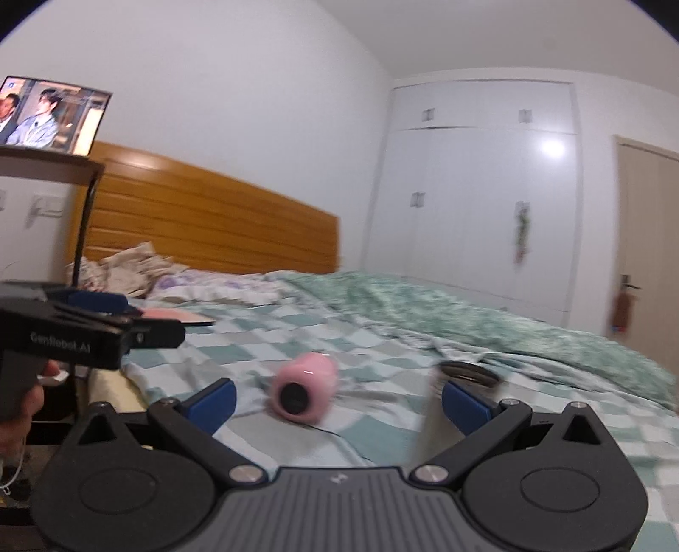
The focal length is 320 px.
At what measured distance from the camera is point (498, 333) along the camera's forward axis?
1.014 m

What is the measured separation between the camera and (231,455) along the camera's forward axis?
0.064 metres

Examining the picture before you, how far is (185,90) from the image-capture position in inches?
48.50

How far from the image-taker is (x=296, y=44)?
5.403ft

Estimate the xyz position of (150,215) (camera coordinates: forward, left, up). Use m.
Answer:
(1.216, 0.870, 0.412)

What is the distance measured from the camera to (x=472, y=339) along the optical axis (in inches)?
40.75

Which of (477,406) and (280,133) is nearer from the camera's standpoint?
(477,406)

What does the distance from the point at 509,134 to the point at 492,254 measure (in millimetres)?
1013

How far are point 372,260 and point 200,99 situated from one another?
1.897m

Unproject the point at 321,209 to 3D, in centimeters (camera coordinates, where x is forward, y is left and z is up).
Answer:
(226.4, 14.0, 71.4)

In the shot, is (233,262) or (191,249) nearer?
(191,249)

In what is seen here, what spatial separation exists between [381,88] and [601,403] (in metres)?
2.986

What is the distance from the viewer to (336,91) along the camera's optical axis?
6.749 feet

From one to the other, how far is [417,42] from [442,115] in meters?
0.740

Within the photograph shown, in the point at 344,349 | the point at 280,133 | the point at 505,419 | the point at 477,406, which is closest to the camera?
the point at 505,419

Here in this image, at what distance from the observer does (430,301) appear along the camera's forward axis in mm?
1321

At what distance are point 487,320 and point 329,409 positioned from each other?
84.5 centimetres

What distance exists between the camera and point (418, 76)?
2427mm

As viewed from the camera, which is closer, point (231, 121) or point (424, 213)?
point (231, 121)

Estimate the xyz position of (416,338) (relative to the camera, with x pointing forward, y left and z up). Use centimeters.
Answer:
(107.7, -26.5, -11.4)

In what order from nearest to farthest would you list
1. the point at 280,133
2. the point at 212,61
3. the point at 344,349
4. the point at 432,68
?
the point at 344,349, the point at 212,61, the point at 280,133, the point at 432,68

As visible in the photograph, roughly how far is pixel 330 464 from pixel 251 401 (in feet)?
0.504

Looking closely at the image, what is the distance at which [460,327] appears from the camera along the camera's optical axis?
1.116 meters
